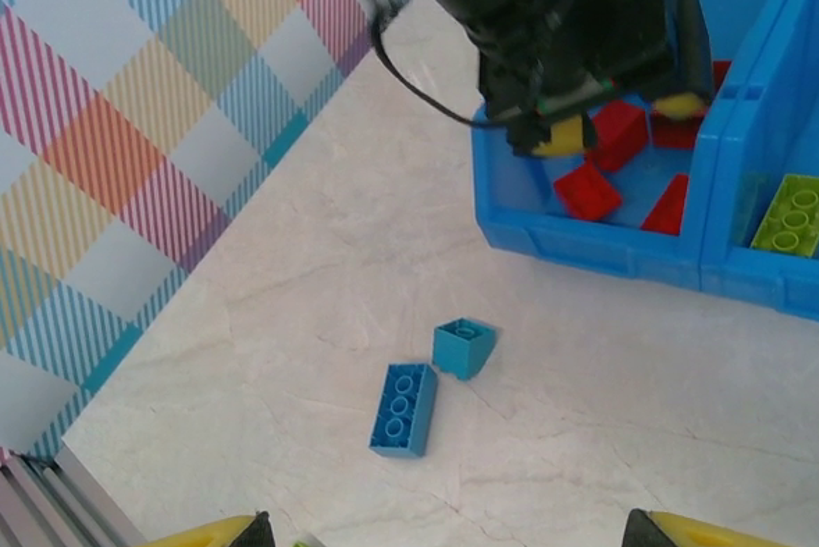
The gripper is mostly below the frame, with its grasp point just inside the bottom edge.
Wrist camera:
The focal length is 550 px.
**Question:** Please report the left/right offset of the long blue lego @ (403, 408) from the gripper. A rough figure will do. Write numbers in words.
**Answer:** Three centimetres left.

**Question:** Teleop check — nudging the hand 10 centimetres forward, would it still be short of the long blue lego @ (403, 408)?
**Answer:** Yes.

